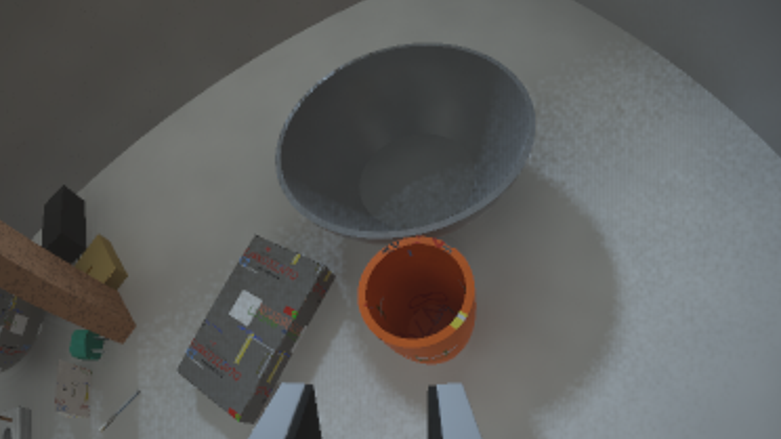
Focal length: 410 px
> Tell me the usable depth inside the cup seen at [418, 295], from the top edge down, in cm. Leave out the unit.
7.1
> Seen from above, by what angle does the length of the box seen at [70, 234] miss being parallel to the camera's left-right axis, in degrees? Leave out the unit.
58
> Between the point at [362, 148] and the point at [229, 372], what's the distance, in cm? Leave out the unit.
20.0
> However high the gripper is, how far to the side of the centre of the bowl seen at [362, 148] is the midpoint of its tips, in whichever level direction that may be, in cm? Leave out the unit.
18.4
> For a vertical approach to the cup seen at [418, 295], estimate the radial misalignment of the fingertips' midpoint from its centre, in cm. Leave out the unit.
6.2
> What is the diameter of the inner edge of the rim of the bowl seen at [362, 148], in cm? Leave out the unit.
16.7
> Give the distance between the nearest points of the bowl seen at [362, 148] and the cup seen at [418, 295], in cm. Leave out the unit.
0.7
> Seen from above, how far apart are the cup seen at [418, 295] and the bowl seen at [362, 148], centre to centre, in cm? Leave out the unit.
12.2
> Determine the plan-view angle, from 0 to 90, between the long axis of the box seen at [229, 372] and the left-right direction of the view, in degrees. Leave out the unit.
62
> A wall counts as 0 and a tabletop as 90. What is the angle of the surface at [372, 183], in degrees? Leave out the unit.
90
